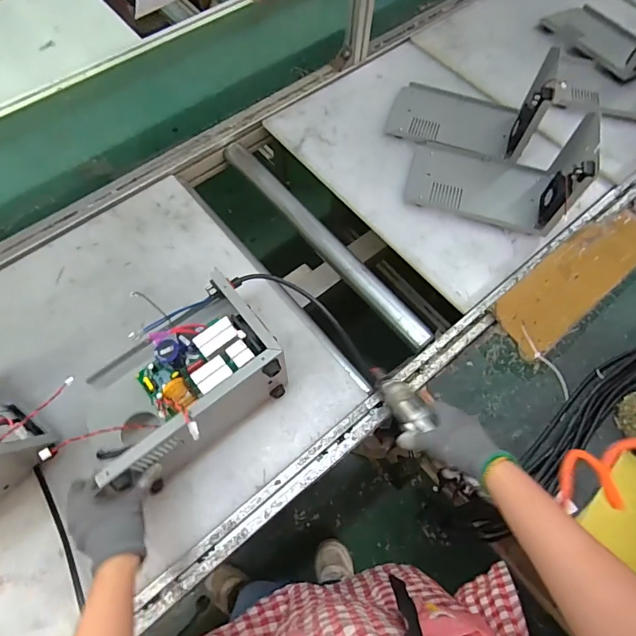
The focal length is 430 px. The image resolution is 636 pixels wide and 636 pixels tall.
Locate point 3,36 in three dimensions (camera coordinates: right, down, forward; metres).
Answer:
(-0.726, -0.649, 0.992)

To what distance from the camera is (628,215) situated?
2.786ft

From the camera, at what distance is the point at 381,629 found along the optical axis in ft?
1.489

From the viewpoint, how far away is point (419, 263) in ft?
2.588

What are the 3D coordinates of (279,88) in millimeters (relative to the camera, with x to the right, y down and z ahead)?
(-88, -519, 974)

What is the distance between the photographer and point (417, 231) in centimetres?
81.4

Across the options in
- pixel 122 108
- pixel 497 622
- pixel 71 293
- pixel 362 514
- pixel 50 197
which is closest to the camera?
pixel 497 622

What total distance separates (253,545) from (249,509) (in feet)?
2.302

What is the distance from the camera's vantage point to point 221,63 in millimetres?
981

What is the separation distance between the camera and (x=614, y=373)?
713mm

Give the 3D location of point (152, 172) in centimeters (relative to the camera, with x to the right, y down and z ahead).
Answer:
(-33.7, -29.6, 87.5)

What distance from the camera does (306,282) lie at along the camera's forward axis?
1018 mm

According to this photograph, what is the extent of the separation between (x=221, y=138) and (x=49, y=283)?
451mm

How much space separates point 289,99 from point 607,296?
0.765 metres

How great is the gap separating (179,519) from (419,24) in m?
1.210

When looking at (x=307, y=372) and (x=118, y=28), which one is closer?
(x=307, y=372)

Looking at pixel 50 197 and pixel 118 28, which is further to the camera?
pixel 118 28

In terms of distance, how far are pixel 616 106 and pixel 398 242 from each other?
63.3cm

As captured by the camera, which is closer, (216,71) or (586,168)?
(586,168)

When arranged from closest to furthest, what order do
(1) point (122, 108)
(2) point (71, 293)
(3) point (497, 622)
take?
1. (3) point (497, 622)
2. (2) point (71, 293)
3. (1) point (122, 108)

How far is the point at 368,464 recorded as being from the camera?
1356mm

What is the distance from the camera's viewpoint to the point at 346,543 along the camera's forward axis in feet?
4.184

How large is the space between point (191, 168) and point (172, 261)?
24.1 cm
